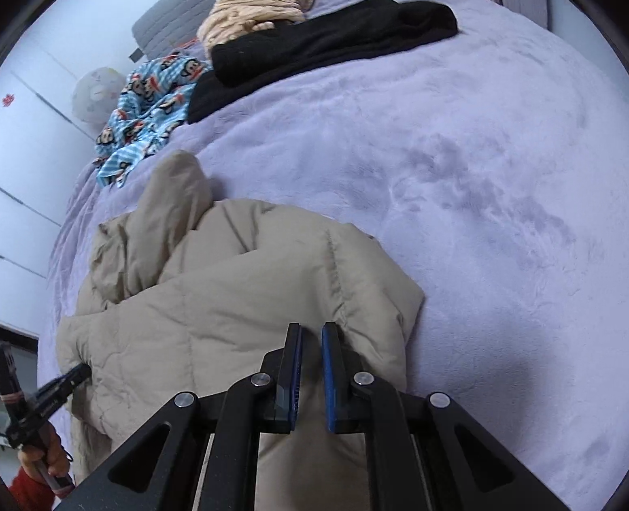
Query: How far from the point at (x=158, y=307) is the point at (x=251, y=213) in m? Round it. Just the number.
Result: 0.10
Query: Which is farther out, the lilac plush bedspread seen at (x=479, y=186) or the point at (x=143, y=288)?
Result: point at (x=143, y=288)
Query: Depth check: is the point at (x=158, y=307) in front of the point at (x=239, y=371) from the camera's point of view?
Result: nope
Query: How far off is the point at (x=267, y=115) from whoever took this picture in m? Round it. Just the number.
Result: 0.26
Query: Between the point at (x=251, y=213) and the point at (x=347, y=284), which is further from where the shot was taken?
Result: point at (x=251, y=213)
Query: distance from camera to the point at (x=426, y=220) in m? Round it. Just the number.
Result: 0.15
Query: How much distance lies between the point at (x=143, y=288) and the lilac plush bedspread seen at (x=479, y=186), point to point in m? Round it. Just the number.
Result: 0.29
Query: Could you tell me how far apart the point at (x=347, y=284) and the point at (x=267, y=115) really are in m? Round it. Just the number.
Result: 0.25
